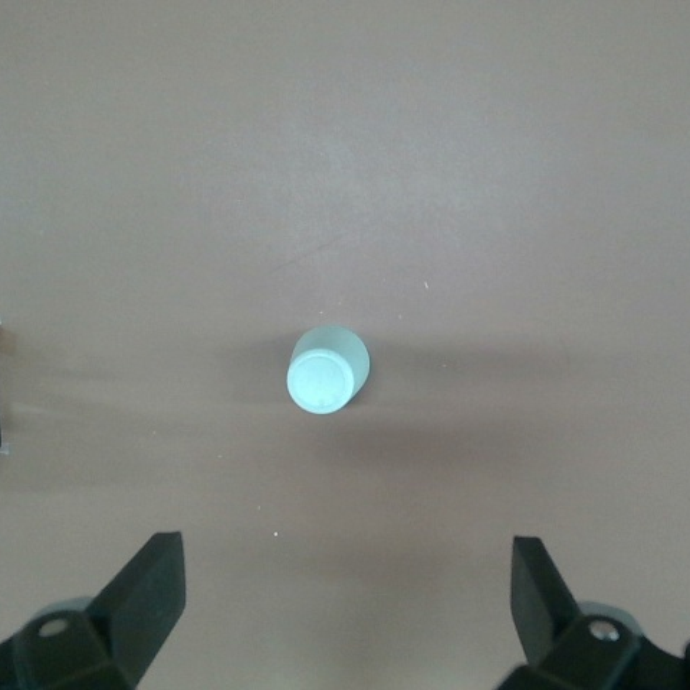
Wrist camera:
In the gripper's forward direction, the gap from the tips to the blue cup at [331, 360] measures 30.3 cm.
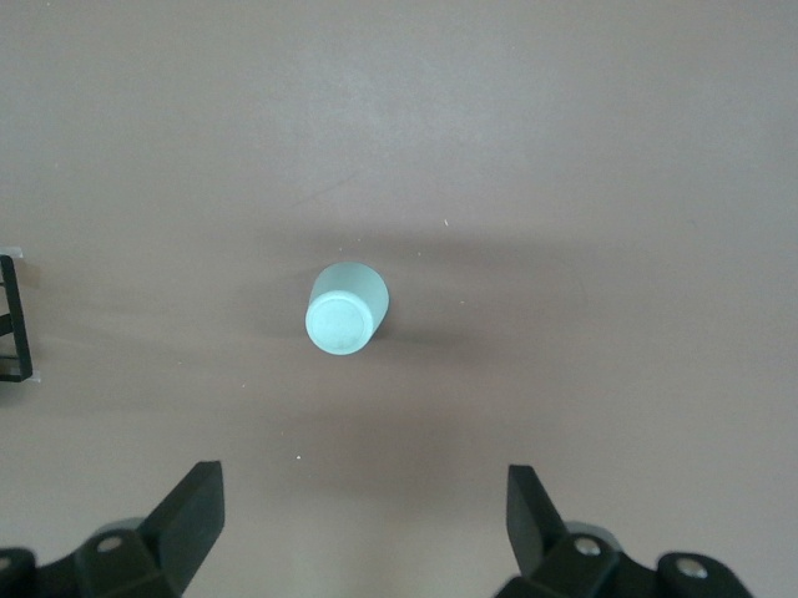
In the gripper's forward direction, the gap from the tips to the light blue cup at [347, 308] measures 23.9 cm.
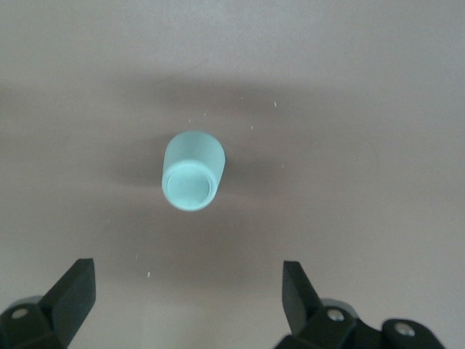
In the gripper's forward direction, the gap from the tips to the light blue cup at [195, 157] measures 17.3 cm.
